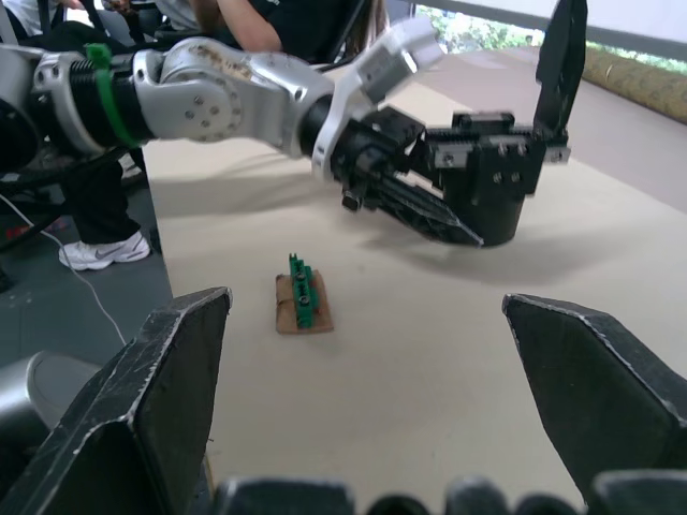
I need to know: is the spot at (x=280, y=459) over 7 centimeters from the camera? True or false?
true
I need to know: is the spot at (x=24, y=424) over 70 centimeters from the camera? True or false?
false
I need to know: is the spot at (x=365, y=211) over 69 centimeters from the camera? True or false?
false
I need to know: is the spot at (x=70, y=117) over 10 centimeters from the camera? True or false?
true
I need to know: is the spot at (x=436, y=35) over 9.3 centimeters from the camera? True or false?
true
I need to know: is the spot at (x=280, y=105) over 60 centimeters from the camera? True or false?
false
